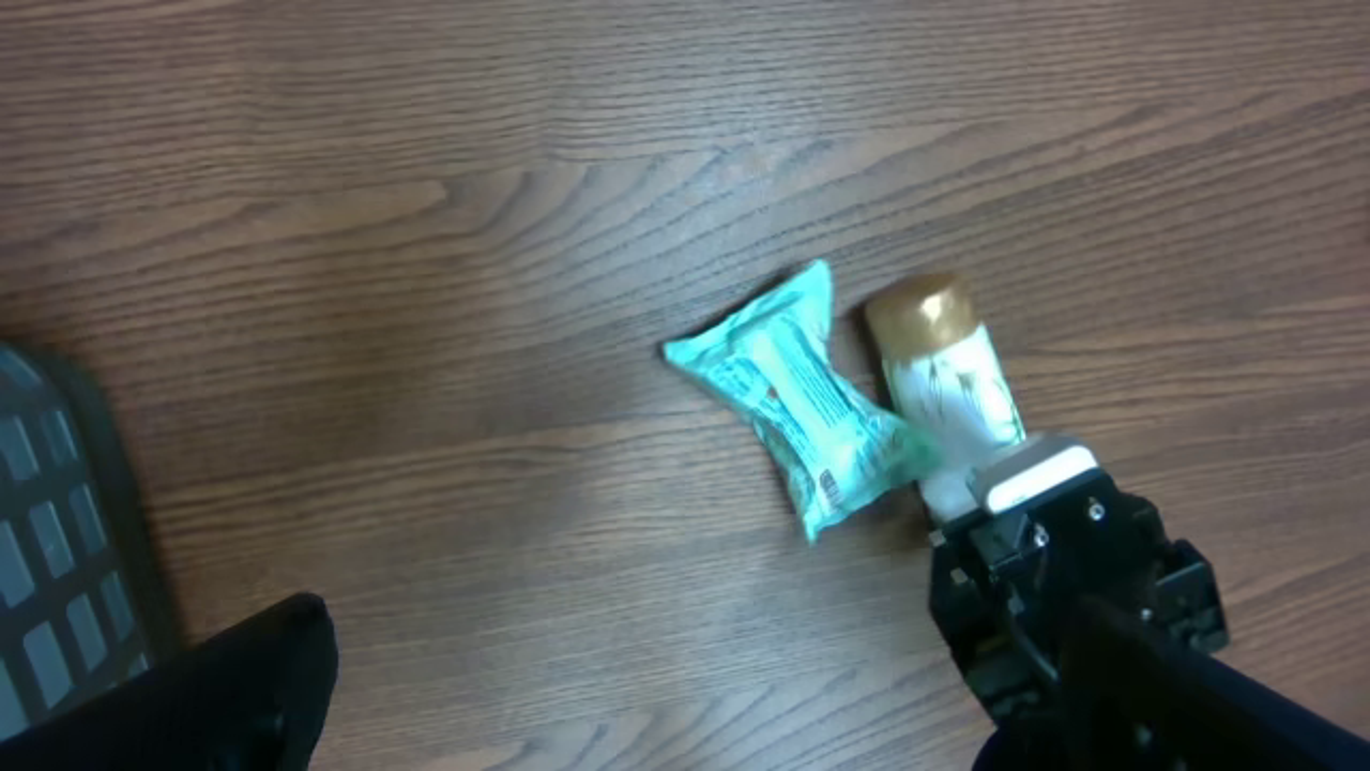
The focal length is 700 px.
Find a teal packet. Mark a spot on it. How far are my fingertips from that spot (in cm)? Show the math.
Where the fingertips would meet: pixel (680, 634), depth ≈ 9.5 cm
Teal packet: pixel (844, 446), depth ≈ 33.1 cm
Ahead = object depth − fingertip depth = 33.1 − 9.5 = 23.6 cm
Right of the fingertips ≈ 7.5 cm
Down from the fingertips ≈ -0.6 cm
Total distance = √(ahead² + right² + down²) = √(23.6² + 7.5² + (-0.6)²) = 24.8 cm
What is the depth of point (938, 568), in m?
0.314
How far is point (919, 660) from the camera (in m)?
0.394
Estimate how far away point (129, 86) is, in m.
0.295
